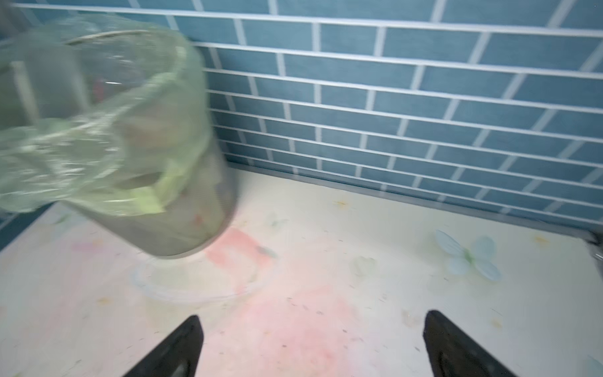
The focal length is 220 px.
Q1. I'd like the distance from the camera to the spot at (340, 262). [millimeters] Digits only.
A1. 409

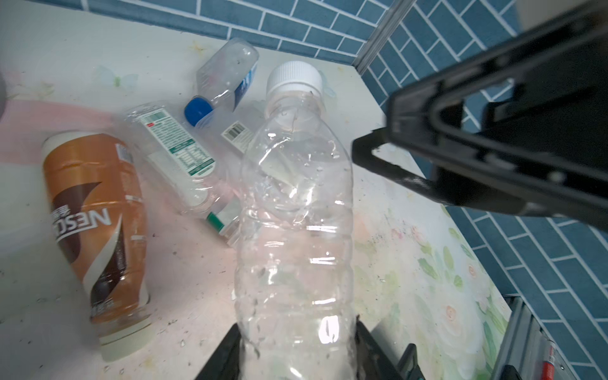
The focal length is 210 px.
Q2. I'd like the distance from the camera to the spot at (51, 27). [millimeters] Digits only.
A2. 261

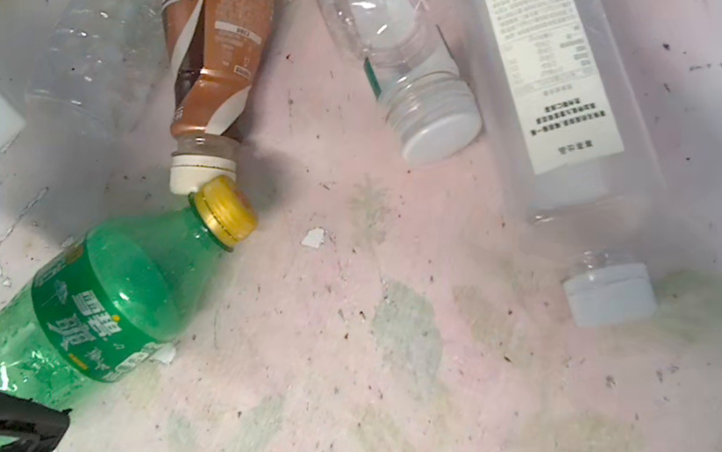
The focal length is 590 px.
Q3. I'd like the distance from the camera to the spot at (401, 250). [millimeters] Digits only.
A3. 289

